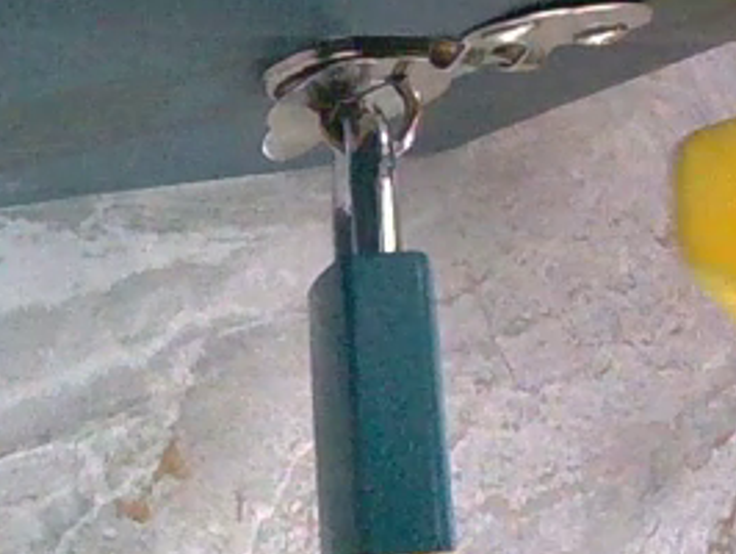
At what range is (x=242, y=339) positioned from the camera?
143mm

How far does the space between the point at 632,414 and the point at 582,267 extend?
0.101ft

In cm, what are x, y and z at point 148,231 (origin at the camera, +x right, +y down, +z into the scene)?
(-2.7, -0.6, 13.5)

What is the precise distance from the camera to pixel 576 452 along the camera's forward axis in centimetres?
20.0

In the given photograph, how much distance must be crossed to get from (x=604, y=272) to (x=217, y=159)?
0.381ft

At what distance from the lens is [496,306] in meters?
0.191

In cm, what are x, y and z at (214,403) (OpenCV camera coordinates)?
(-1.9, 1.6, 13.7)

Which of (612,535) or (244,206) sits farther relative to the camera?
(612,535)

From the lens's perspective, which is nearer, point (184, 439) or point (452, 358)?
point (184, 439)

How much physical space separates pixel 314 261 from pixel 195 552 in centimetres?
4.6

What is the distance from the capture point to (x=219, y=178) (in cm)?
14.4

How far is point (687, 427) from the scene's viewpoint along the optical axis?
237mm

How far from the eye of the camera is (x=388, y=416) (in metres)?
0.095

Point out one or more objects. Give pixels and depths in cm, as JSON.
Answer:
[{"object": "metal hasp", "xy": [446, 59], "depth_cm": 9.7}]

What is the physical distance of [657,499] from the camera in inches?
8.61

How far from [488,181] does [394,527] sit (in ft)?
0.375

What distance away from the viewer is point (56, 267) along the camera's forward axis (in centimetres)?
12.4
